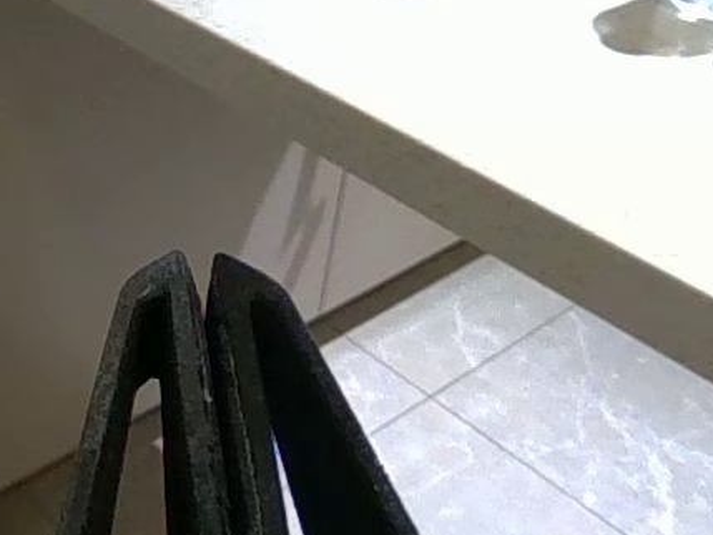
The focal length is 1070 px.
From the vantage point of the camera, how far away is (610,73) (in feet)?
2.163

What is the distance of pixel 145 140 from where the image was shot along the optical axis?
3.721ft

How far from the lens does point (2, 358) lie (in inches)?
44.83

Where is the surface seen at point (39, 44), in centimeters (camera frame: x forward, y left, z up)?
(95.9, 29.3, 20.9)

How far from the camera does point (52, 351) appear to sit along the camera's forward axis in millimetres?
1197

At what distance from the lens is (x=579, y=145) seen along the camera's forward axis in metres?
0.590

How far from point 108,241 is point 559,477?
71.8 cm

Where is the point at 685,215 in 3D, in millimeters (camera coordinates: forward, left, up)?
(552, -148, 24)

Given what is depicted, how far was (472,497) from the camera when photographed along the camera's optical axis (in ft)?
4.824

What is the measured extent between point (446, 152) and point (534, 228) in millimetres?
60

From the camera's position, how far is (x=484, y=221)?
562 millimetres

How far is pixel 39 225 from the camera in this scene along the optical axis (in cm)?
107.4

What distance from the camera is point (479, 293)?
178.8 cm

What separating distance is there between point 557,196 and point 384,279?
123.7 centimetres

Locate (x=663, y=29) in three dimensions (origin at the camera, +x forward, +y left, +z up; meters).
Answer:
(0.714, -0.178, 0.144)
